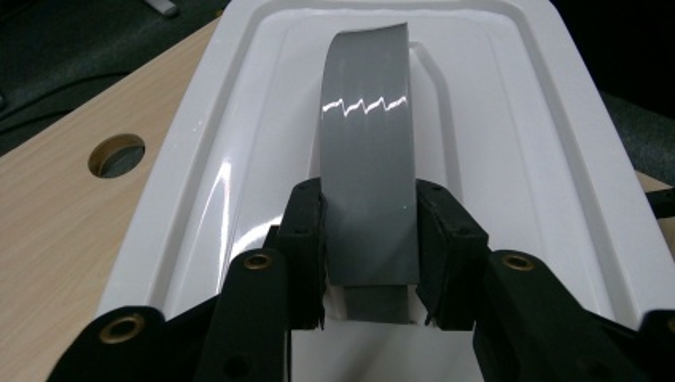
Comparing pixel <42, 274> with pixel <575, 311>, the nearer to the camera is pixel <575, 311>.
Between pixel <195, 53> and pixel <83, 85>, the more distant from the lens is pixel <83, 85>.
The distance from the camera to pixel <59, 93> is 1.30 m.
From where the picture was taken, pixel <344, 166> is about 0.10 m away.
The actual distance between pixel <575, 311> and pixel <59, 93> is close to 1.71 m.
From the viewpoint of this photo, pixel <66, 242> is 0.26 m away.
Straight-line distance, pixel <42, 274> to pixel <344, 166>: 0.27 m.
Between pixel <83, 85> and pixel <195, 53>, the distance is 1.28 m.
